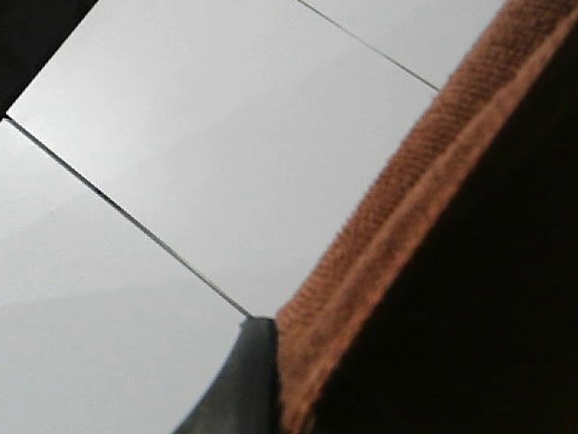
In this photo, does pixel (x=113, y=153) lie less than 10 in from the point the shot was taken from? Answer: no
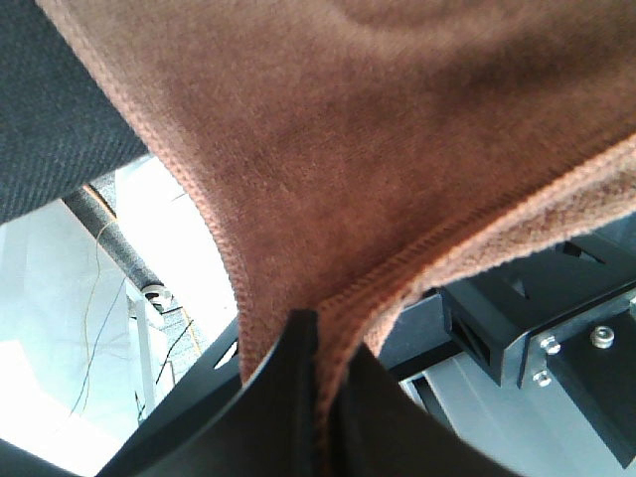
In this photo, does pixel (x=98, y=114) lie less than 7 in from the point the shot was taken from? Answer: yes
